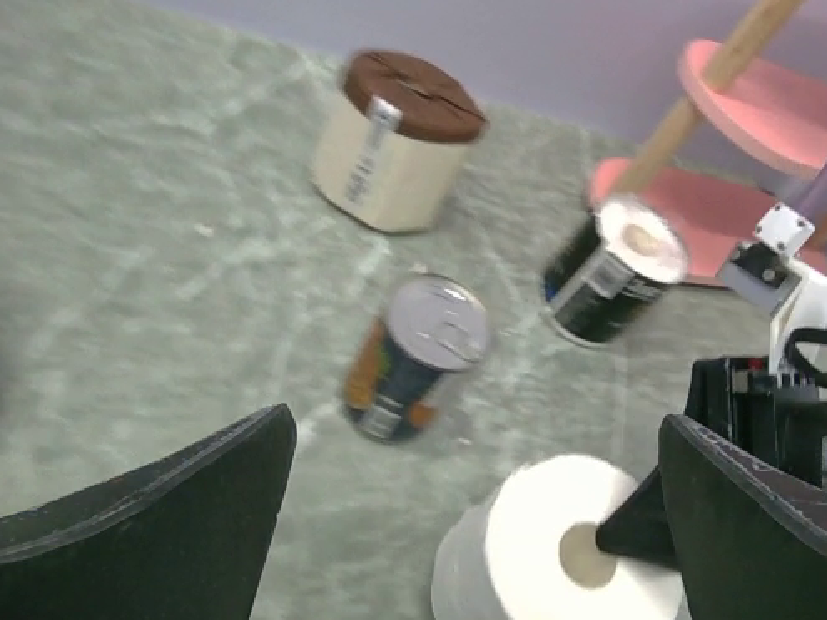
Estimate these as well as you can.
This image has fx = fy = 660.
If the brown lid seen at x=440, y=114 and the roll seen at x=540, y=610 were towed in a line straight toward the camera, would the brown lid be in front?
No
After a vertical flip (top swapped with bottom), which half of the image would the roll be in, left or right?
Right
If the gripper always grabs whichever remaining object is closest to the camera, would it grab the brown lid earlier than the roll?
No
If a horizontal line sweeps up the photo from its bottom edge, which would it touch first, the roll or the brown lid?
The roll
